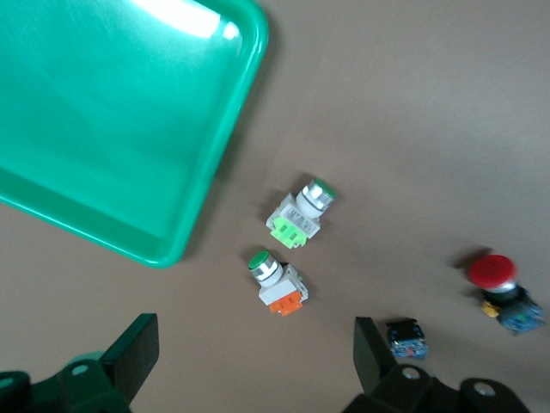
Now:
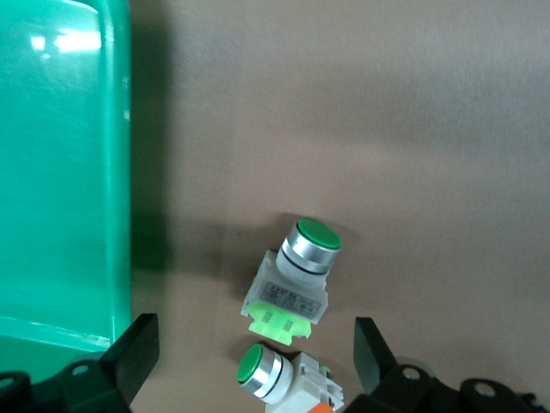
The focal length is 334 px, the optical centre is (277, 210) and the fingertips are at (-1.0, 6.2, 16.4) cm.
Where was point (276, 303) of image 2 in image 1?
[291, 221]
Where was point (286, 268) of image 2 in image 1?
[302, 201]
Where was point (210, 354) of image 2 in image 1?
[231, 252]
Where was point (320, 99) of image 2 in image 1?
[345, 115]
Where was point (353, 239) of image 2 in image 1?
[341, 198]
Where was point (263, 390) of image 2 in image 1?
[263, 276]
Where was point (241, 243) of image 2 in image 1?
[275, 184]
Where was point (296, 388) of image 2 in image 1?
[283, 279]
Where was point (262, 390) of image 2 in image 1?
[262, 276]
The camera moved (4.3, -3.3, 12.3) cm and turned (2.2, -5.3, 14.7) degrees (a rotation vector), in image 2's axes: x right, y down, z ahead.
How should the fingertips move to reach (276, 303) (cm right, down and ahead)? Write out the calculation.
Match in image 1: (291, 221)
Lens distortion: small
Corrected for the turn = (291, 221) rotated by (-2.2, 5.3, -14.7) degrees = (326, 226)
Disparity in y = 226 - 303 = -77 px
Pixels from centre = 226 - 210 = 16 px
Depth = (focal length * move down - pixels from centre * move ahead) / disparity = (334 * (-3.3) - 16 * 12.3) / (-77) = (-1102.2 - 196.8) / (-77) = -1299 / (-77) = 16.9 cm
Right of the camera = (x - centre x) * depth / focal length = (276 - 277) * 16.9 / 334 = -0.1 cm
Down from the camera = (y - centre y) * depth / focal length = (303 - 210) * 16.9 / 334 = 4.7 cm
From the fingertips = (right, down, depth) - fingertips = (-0.1, 4.7, 16.9) - (-1.0, 6.2, 16.4) = (0.9, -1.5, 0.5) cm
If I closed now, would that point be between the fingertips? maybe
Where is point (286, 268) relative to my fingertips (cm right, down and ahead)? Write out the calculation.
Match in image 1: (302, 201)
Lens distortion: small
Corrected for the turn = (302, 201) rotated by (-2.2, 5.3, -14.7) degrees = (332, 204)
Disparity in y = 204 - 268 = -64 px
Pixels from centre = 204 - 210 = -6 px
Depth = (focal length * move down - pixels from centre * move ahead) / disparity = (334 * (-3.3) - (-6) * 12.3) / (-64) = (-1102.2 - (-73.8)) / (-64) = -1028.4 / (-64) = 16.1 cm
Right of the camera = (x - centre x) * depth / focal length = (286 - 277) * 16.1 / 334 = 0.4 cm
Down from the camera = (y - centre y) * depth / focal length = (268 - 210) * 16.1 / 334 = 2.8 cm
From the fingertips = (right, down, depth) - fingertips = (0.4, 2.8, 16.1) - (-1.0, 6.2, 16.4) = (1.4, -3.4, -0.3) cm
If I closed now, would that point be between the fingertips? no
